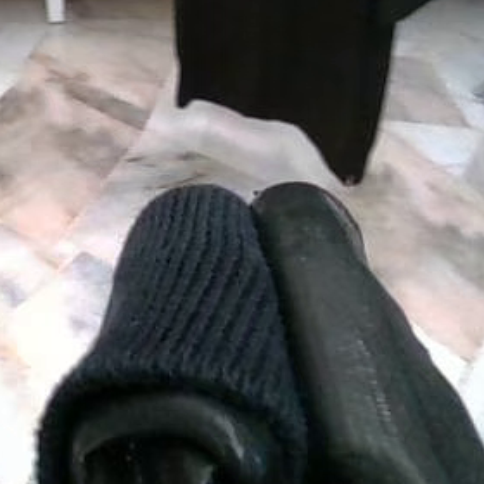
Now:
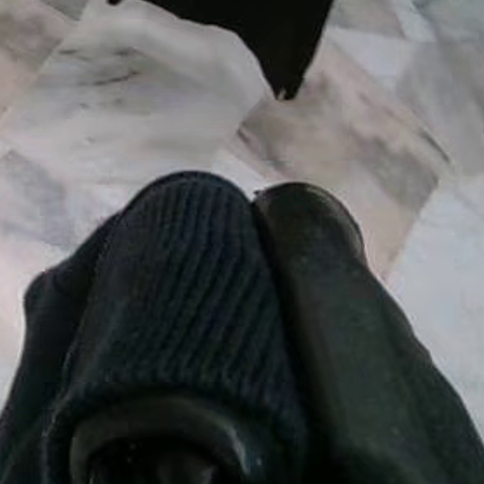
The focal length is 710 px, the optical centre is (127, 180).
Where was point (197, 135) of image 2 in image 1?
hidden
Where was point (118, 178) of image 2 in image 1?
hidden
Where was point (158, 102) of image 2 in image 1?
hidden
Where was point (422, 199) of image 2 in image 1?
out of view
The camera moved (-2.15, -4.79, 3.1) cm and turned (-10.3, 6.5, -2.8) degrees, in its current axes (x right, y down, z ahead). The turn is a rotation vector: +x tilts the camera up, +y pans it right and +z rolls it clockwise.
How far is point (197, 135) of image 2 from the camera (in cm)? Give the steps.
Same point in image 1: hidden, so can't triangulate
Depth ≈ 110.5 cm
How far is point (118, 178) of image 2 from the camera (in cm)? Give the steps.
Same point in image 1: hidden, so can't triangulate
Depth ≈ 103.1 cm
